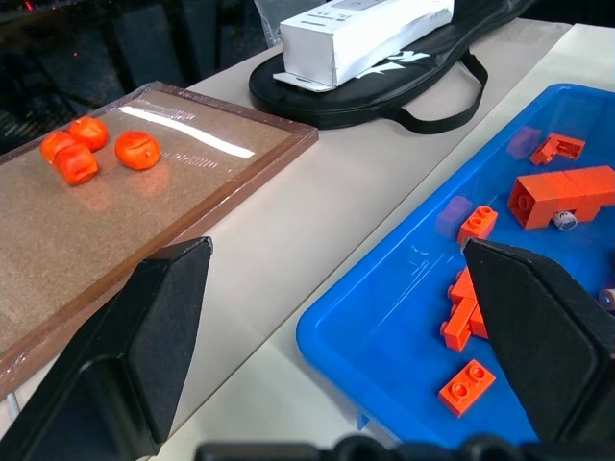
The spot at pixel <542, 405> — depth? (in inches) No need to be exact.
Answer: roughly 3 in
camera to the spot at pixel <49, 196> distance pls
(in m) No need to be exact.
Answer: roughly 0.33 m
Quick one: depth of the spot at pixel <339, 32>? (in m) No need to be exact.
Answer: roughly 0.39 m
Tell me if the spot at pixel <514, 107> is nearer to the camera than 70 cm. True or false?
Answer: true
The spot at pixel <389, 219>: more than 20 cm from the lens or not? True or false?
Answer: true
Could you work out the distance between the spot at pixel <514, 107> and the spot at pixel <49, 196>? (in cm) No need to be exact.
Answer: roughly 48 cm
